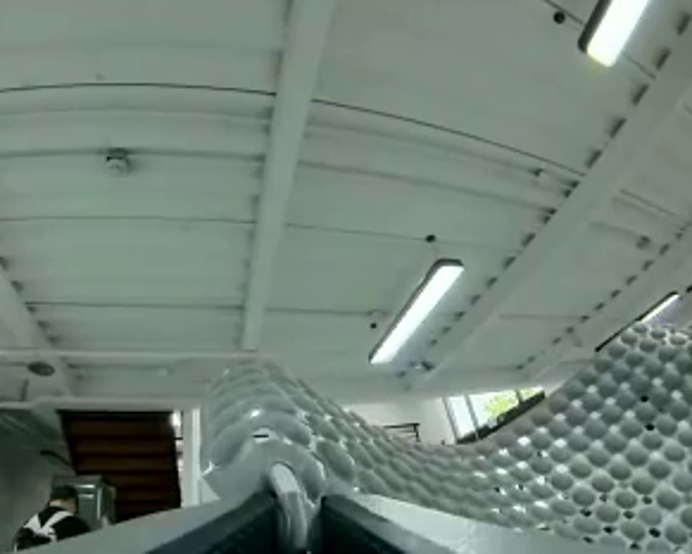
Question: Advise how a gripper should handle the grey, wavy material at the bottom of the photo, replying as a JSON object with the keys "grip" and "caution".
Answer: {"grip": "pinch a raised fold gently between the jaws", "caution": "avoid crushing or tearing the surface, and lift slowly"}

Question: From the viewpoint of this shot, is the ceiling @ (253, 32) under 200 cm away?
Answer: yes

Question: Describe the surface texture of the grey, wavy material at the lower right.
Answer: Bumpy, with rows of rounded bumps

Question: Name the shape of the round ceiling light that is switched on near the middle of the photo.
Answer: It's not round; it's a long, narrow bar.

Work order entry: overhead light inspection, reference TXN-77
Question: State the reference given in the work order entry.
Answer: TXN-77

